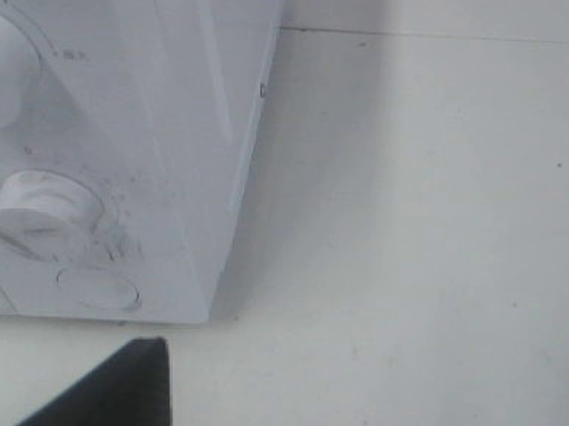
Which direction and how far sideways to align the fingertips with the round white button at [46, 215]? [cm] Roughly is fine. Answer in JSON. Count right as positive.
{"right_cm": -12}
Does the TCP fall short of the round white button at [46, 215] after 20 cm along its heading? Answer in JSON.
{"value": false}
